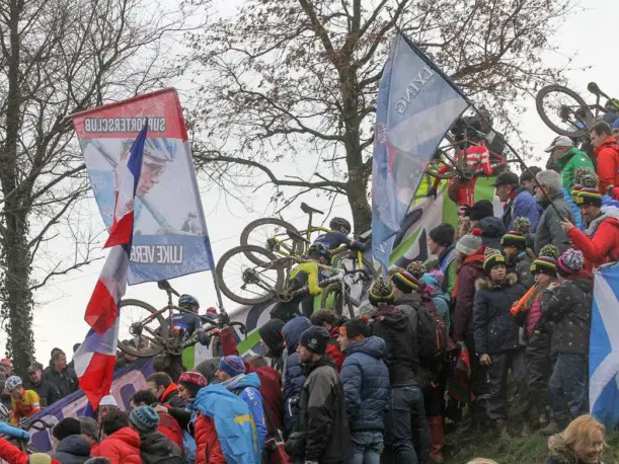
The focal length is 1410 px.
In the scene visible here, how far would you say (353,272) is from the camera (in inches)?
722

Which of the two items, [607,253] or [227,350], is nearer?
[607,253]

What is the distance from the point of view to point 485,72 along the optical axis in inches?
977

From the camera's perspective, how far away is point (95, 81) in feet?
79.4

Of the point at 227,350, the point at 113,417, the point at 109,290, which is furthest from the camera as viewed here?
the point at 227,350

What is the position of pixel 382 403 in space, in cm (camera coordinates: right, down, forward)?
(65, 153, 1259)

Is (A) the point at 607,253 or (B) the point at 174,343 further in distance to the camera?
(B) the point at 174,343

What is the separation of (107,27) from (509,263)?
41.0ft

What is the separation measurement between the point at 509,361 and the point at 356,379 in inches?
79.1

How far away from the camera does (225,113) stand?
26.0 m

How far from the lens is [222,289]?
19.6 m

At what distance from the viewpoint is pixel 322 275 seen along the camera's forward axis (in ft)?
60.1

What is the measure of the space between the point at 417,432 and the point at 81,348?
11.0 feet

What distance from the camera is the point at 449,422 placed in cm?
1503

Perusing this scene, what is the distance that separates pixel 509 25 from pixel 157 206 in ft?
40.9

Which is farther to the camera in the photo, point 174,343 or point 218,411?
point 174,343

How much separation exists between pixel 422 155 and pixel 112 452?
447cm

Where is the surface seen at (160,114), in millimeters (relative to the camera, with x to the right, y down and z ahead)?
(-1561, -1226, 14795)

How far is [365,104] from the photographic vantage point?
24.8 meters

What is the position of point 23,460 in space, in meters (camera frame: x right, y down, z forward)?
(-2.33, 1.86, 11.49)

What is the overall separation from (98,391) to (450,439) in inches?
145

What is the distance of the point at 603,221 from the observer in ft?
44.9

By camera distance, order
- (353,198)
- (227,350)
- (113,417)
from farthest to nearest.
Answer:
(353,198), (227,350), (113,417)
